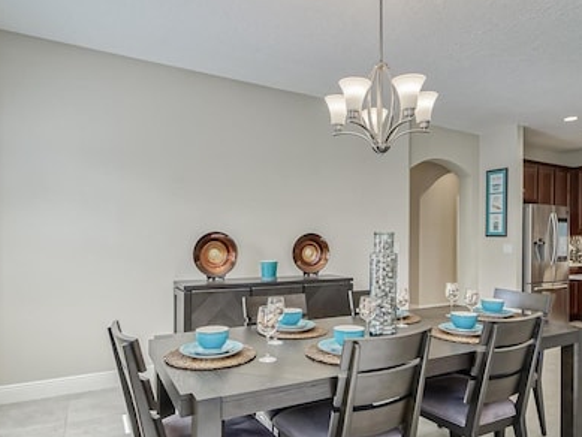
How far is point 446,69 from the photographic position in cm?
396

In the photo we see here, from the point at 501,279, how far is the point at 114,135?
196 inches

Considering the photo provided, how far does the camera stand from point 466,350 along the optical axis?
2.00 m

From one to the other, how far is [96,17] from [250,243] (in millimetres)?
2221

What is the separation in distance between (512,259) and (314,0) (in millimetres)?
4427

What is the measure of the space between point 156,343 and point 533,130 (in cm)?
578

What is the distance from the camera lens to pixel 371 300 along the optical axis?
2.27m

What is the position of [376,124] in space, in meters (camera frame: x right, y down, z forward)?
(0.53, -0.57, 2.76)

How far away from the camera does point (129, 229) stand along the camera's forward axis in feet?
13.1

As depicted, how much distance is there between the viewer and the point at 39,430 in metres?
3.07

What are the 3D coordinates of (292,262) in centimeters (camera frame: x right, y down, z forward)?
(3, 46, 469)

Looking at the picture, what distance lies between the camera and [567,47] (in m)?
3.41

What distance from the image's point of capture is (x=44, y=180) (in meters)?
3.73

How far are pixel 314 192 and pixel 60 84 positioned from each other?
8.11ft

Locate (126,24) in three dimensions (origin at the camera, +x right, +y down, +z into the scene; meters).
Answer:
(-1.15, -1.36, 3.39)

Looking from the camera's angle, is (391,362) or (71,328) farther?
(71,328)

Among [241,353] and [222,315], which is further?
[222,315]

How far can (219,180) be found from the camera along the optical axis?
14.4 feet

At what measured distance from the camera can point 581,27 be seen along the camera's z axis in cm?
309

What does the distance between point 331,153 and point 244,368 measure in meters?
3.50

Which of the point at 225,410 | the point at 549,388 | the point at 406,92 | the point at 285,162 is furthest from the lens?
the point at 285,162

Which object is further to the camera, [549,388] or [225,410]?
[549,388]

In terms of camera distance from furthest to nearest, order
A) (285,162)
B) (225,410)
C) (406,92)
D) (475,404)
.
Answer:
(285,162) > (406,92) > (475,404) > (225,410)
